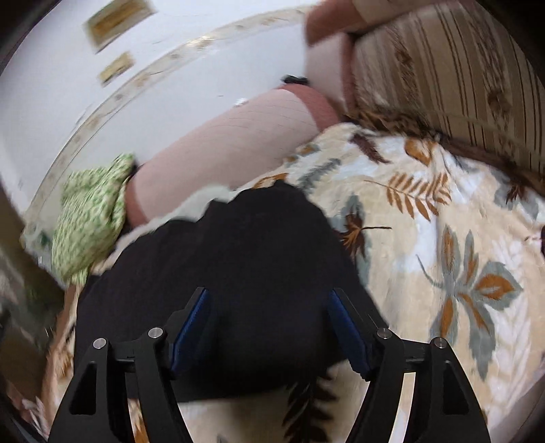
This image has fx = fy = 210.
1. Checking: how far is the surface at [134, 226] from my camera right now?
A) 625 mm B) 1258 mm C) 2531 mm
A) 625 mm
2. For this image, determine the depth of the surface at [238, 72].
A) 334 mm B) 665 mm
B) 665 mm
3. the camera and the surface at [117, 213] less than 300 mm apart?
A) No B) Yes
A) No
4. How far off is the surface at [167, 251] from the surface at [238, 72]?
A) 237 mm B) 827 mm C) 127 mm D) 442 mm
B) 827 mm
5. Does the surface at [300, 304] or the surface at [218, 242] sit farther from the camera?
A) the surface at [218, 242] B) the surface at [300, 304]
A) the surface at [218, 242]
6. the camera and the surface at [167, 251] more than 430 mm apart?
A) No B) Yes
A) No
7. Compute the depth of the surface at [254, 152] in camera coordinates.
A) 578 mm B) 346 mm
A) 578 mm
